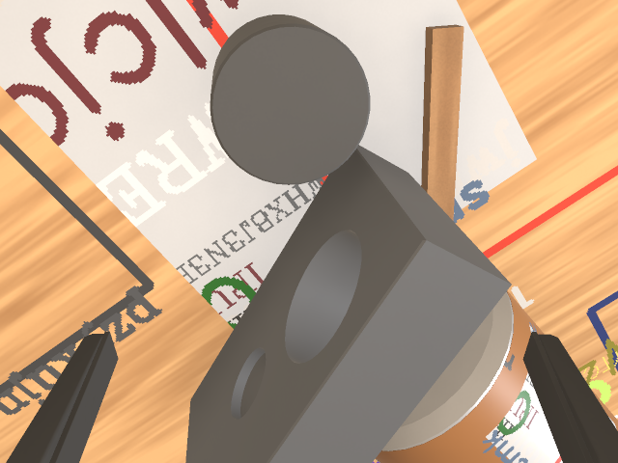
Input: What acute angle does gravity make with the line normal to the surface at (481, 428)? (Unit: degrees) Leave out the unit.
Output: 9
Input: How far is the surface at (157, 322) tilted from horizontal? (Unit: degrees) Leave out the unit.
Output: 0
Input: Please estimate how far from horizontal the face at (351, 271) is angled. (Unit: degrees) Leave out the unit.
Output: 8
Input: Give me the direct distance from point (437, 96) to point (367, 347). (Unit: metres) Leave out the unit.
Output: 0.10
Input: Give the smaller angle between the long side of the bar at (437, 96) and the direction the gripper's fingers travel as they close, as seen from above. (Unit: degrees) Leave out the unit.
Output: 87
